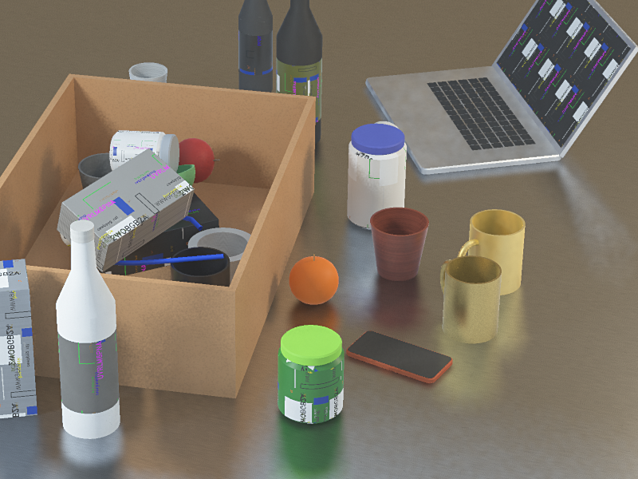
### I want to know how far the cup at pixel (398,242) is from the bottle at pixel (87,343).
about 0.58 metres

### I need to know if the jar at pixel (310,374) is closer than 4.8 metres to the camera. Yes or no?
yes

### Which of the box at pixel (128,207) or the spot at pixel (592,148) is the shorter distance from the camera?
the box at pixel (128,207)

### camera to the bottle at pixel (87,343) distance pls
about 2.63 metres

### Looking at this photo, is the spot at pixel (355,457) or the spot at pixel (576,112) farther from where the picture was taken?
the spot at pixel (576,112)

### Camera distance of the cup at pixel (398,242)?
about 3.02 metres

### please estimate depth for the spot at pixel (188,50)
about 3.77 metres

### Please tell me the depth of the spot at pixel (184,382) as seen from the camera.
about 2.79 metres

